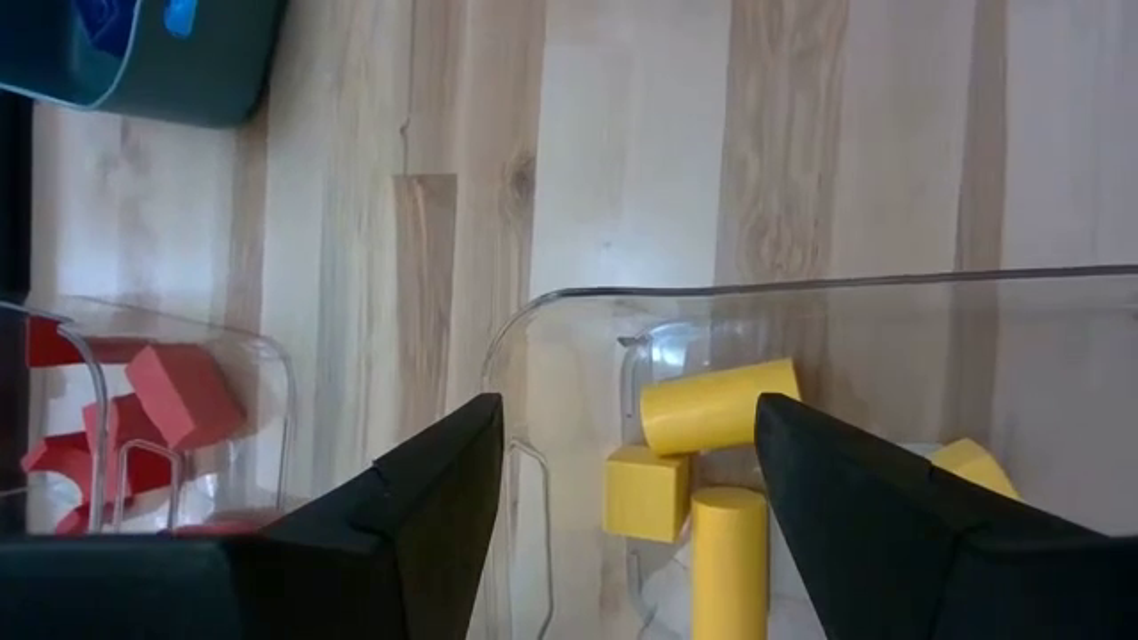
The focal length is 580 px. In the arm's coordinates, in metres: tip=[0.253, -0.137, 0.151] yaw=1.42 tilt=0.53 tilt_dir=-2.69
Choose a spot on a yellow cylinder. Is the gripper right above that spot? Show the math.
Yellow cylinder: pixel (729, 509)
Going straight down, the gripper lands at: (700, 396)
Error right in the picture ≈ 0.010 m
Error up in the picture ≈ -0.045 m
Picture right, in the arm's axes = (cos(yaw), sin(yaw)) = (cos(1.42), sin(1.42)) = (0.150, 0.989)
Picture up, in the arm's axes = (-sin(yaw), cos(yaw)) = (-0.989, 0.150)
Move = error right * picture right + error up * picture up = 0.010 * (0.150, 0.989) + (-0.045) * (-0.989, 0.150) = (0.046, 0.003) m
Target = tip + move = (0.253, -0.137) + (0.046, 0.003) = (0.299, -0.134) m
Length of the move = sqrt(0.046^2 + 0.003^2) = 0.046 m
Lined up (within 0.02 m)? 0.046 >= 0.02, so no
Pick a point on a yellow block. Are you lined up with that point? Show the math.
Yellow block: pixel (697, 409)
Going straight down, the gripper lands at: (700, 396)
Error right in the picture ≈ -0.001 m
Error up in the picture ≈ -0.005 m
Picture right, in the arm's axes = (cos(yaw), sin(yaw)) = (cos(1.42), sin(1.42)) = (0.150, 0.989)
Picture up, in the arm's axes = (-sin(yaw), cos(yaw)) = (-0.989, 0.150)
Move = error right * picture right + error up * picture up = -0.001 * (0.150, 0.989) + (-0.005) * (-0.989, 0.150) = (0.005, -0.002) m
Target = tip + move = (0.253, -0.137) + (0.005, -0.002) = (0.258, -0.139) m
Length of the move = sqrt(0.005^2 + (-0.002)^2) = 0.005 m
Lined up (within 0.02 m)? 0.005 < 0.02, so yes
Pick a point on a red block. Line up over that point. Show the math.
Red block: pixel (175, 376)
Going straight down, the gripper lands at: (700, 396)
Error right in the picture ≈ -0.294 m
Error up in the picture ≈ 0.008 m
Picture right, in the arm's axes = (cos(yaw), sin(yaw)) = (cos(1.42), sin(1.42)) = (0.150, 0.989)
Picture up, in the arm's axes = (-sin(yaw), cos(yaw)) = (-0.989, 0.150)
Move = error right * picture right + error up * picture up = -0.294 * (0.150, 0.989) + 0.008 * (-0.989, 0.150) = (-0.052, -0.290) m
Target = tip + move = (0.253, -0.137) + (-0.052, -0.290) = (0.201, -0.427) m
Length of the move = sqrt((-0.052)^2 + (-0.290)^2) = 0.295 m
Lined up before moving (within 0.02 m)? 0.295 >= 0.02, so no
